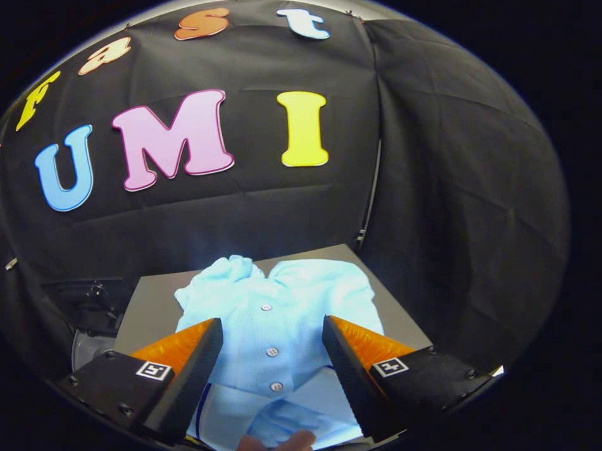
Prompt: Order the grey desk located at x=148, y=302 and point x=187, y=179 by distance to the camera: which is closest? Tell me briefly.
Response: the grey desk located at x=148, y=302

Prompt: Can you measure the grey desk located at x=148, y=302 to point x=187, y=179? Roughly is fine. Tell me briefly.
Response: Roughly 44 cm in a straight line.

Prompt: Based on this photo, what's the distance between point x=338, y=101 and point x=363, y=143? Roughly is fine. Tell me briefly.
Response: About 19 cm.

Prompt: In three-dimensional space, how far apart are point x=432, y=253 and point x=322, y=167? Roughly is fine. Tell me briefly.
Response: Around 49 cm.

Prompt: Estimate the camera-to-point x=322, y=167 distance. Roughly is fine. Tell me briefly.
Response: Looks like 66 cm.

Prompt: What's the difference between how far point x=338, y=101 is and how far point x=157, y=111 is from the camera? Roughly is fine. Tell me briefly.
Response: Roughly 16 cm.

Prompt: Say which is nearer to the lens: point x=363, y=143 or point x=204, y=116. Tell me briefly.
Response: It's point x=204, y=116.

